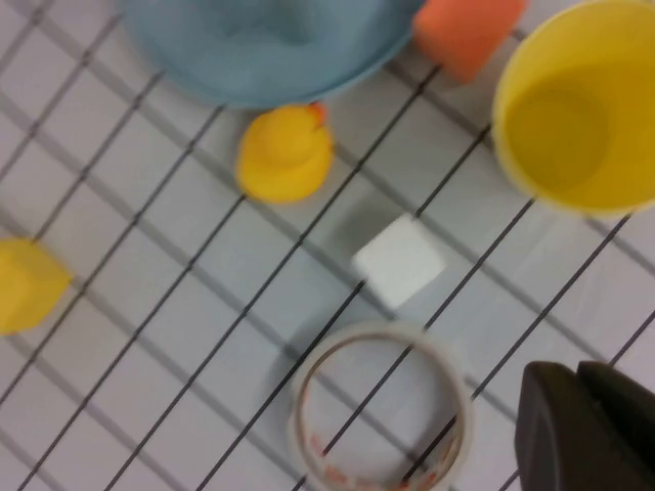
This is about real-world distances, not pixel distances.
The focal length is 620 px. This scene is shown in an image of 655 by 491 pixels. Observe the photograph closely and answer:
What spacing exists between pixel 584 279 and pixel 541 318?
2.8 cm

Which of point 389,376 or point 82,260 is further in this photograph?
point 82,260

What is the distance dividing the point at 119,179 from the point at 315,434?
0.179 m

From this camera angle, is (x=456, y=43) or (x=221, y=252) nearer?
(x=456, y=43)

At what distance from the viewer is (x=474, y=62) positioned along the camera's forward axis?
29.1 centimetres

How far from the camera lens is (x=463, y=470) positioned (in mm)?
320

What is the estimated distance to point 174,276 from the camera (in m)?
0.347

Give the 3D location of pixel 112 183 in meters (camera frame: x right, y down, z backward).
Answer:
(-0.123, -0.039, -0.355)

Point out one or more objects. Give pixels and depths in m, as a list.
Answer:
- stand [256,50]: 0.340 m
- yellow duck [285,153]: 0.306 m
- cup [577,107]: 0.311 m
- small yellow cube [27,286]: 0.323 m

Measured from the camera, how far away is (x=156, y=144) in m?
0.352

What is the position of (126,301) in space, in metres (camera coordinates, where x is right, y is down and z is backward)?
(-0.114, 0.028, -0.352)

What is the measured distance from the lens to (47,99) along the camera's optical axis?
364 mm

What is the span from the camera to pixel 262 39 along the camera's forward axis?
0.340 metres

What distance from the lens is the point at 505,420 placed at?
31.6 cm

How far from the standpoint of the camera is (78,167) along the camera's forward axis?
35.9 cm

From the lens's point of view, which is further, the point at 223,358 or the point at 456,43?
the point at 223,358

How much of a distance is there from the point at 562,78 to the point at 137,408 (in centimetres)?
28.3

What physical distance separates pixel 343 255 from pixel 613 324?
0.454 feet
